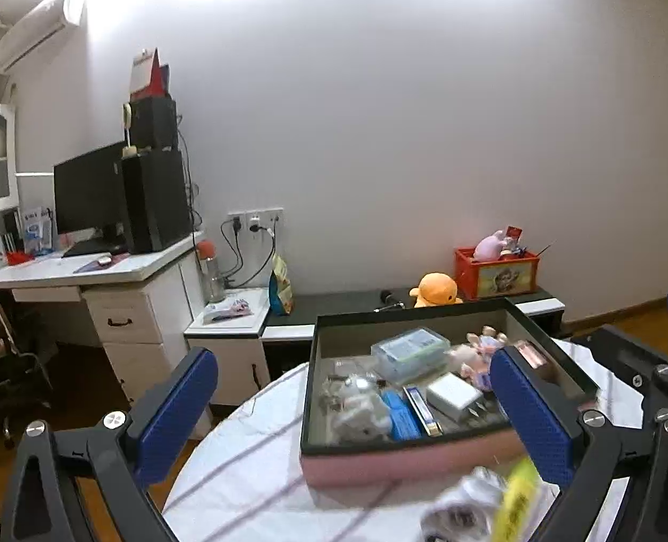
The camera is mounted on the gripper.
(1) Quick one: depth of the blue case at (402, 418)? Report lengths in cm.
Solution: 29.7 centimetres.
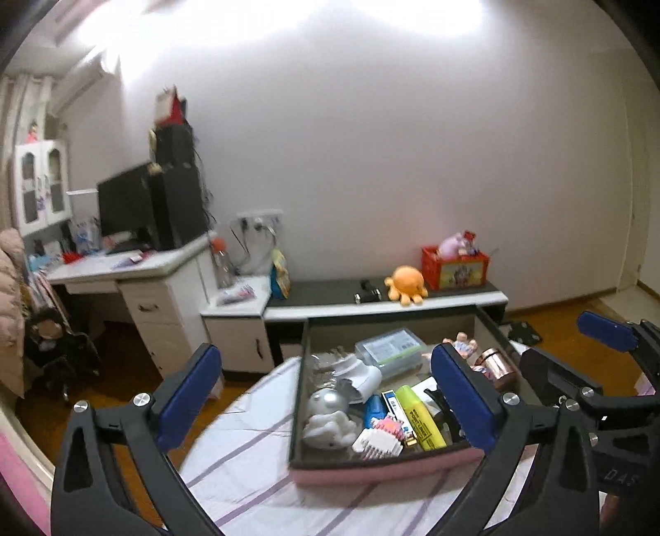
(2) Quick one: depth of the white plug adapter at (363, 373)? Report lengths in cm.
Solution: 27.0 centimetres.
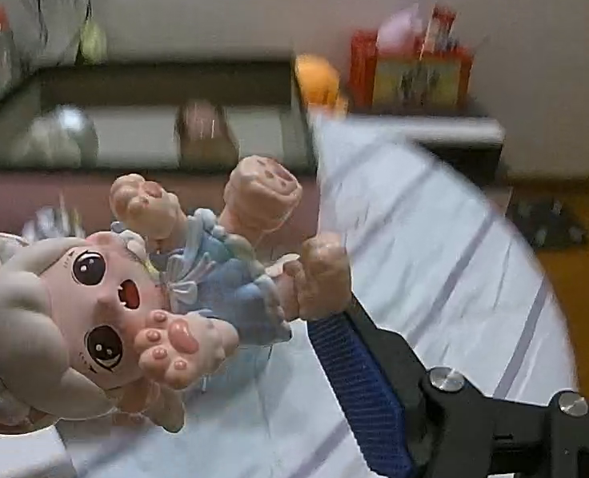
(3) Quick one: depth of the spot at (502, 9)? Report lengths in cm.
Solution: 135.7 centimetres.
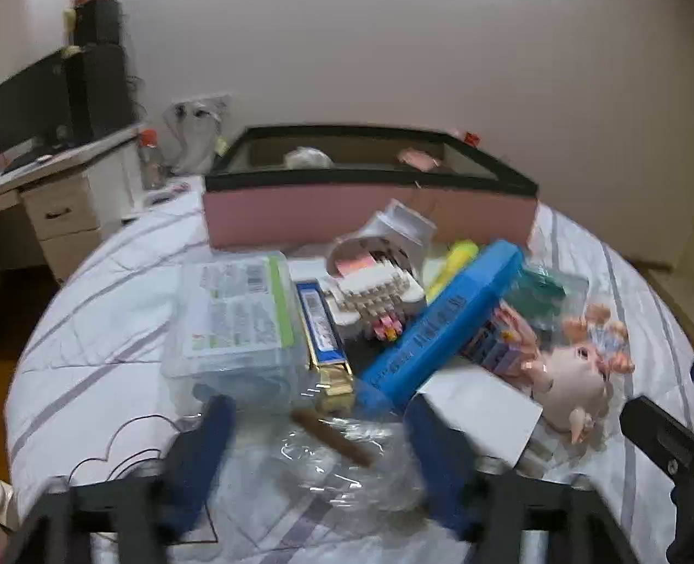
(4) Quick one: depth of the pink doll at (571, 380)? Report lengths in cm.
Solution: 11.6 centimetres.
